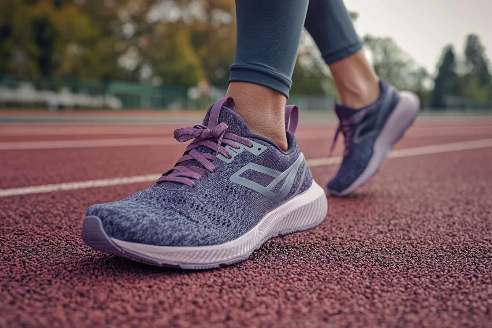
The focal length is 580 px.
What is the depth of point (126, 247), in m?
0.56
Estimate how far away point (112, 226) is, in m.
0.56
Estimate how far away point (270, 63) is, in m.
0.66
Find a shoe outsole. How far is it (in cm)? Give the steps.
Pixel: (207, 253)
Edges: (86, 243), (324, 216)
Size in the image = sqrt((324 - 86)^2 + (243 - 216)^2) = 240 px
Actual size ≈ 25.0 cm
Distance = focal length * actual size / size in the image = 580 * 25.0 / 240 = 60.4 cm
